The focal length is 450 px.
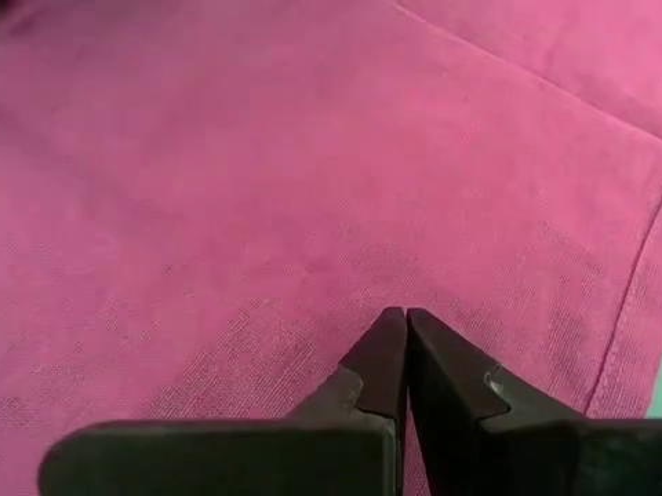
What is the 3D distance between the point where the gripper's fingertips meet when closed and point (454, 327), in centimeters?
1.9

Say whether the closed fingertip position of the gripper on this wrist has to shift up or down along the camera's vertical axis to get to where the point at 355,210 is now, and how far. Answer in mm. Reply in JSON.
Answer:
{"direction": "up", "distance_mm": 31}

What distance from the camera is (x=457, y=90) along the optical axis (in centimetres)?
15.5

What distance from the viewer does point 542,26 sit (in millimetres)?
169

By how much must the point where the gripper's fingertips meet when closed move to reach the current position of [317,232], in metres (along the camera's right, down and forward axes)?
(-0.022, -0.025, 0.022)

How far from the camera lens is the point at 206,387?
113mm

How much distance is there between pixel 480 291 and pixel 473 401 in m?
0.067

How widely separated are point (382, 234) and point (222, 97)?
0.070 m

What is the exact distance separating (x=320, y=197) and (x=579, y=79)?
11.0 centimetres

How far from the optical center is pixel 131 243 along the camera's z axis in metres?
0.127

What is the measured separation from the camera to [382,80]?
0.509 ft

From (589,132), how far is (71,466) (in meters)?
0.169

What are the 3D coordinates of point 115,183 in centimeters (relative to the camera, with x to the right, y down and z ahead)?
(-6.2, -1.9, 13.4)

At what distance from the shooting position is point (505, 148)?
0.478ft

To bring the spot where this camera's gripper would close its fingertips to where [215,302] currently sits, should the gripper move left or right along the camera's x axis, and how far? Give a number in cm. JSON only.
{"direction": "left", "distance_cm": 4.9}

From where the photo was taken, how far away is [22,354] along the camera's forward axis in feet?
0.374

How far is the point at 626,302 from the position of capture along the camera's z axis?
12.3 centimetres

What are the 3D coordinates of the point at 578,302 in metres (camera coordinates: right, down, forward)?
(0.071, 0.016, 0.123)

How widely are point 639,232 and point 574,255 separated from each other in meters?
0.026

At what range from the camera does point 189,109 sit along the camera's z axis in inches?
5.76

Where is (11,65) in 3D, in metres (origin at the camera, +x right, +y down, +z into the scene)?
(-0.103, -0.059, 0.151)
